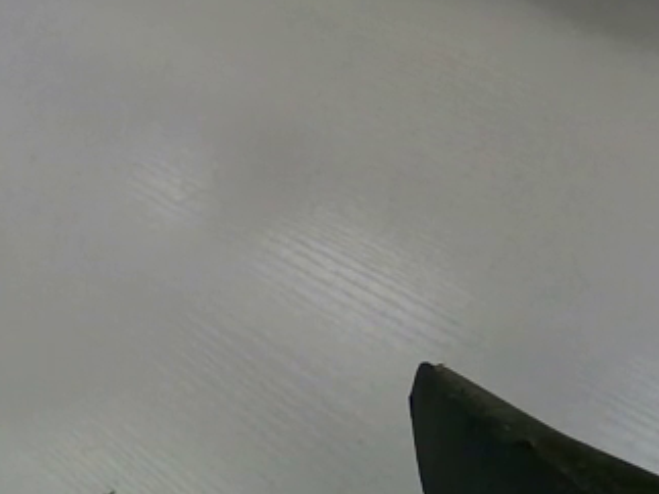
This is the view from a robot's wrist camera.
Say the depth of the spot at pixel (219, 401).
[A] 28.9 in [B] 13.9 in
B
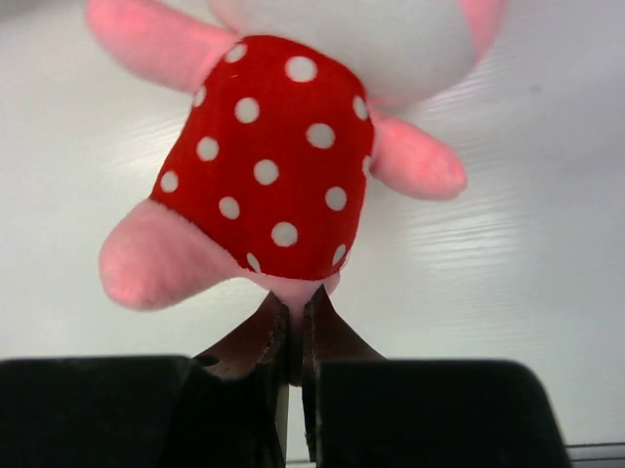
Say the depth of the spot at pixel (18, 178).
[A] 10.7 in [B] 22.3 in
A
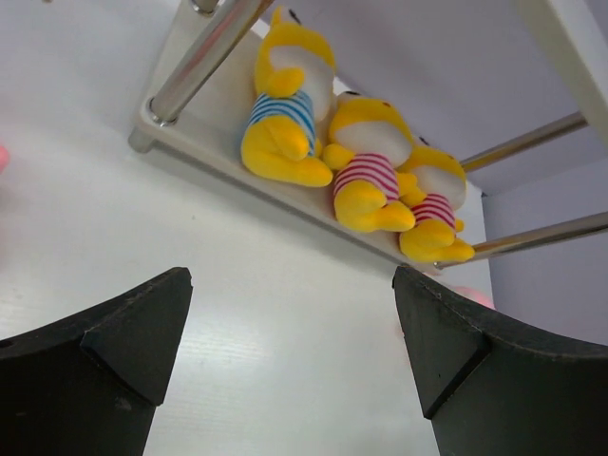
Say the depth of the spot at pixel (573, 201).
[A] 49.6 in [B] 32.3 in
B
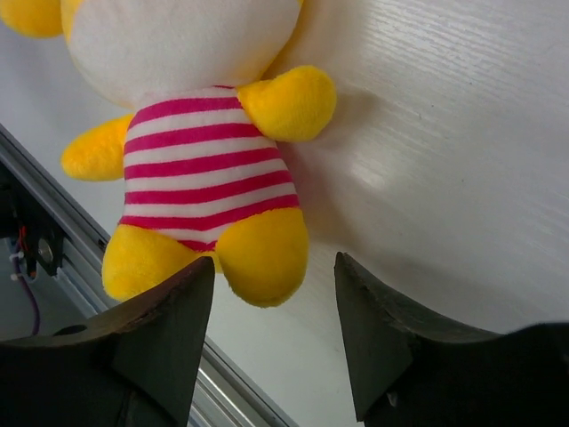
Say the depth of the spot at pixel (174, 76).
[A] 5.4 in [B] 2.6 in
A
